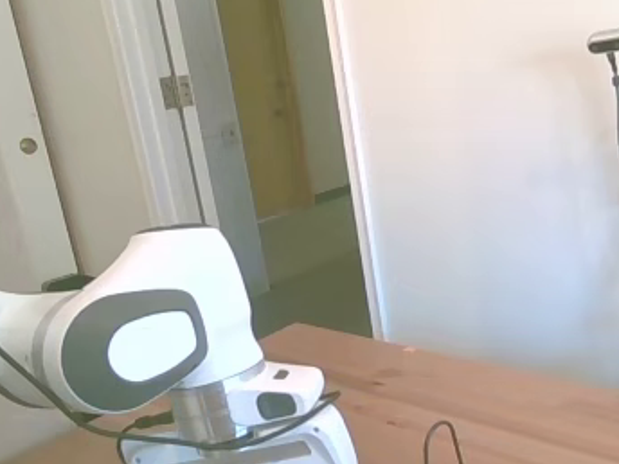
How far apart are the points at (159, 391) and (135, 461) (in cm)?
13.5
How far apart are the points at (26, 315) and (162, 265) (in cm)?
11.6
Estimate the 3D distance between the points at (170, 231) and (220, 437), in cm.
17.9
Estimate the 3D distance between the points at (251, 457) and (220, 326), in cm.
12.4
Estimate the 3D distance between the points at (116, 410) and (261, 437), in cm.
13.3
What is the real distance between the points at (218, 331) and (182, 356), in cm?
4.9
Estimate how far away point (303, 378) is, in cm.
61.0
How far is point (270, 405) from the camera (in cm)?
58.2
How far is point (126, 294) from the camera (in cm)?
52.0
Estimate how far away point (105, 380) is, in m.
0.49
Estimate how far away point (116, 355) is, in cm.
49.7
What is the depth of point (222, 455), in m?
0.61
